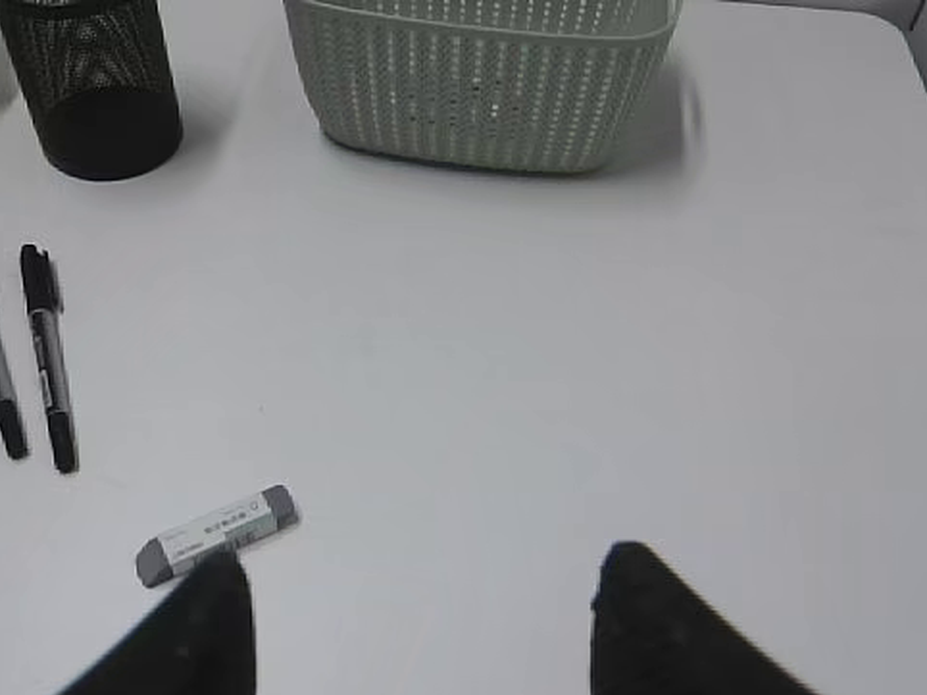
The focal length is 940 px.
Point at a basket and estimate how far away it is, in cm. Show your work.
Pixel: (497, 85)
Edges: (304, 86), (649, 86)
Apparent size = 649 - 304 = 345 px
Physical size: about 17.7 cm
Distance = focal length * physical size / apparent size = 940 * 17.7 / 345 = 48.2 cm
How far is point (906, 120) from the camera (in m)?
0.56
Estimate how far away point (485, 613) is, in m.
0.36
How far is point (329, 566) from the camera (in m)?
0.37
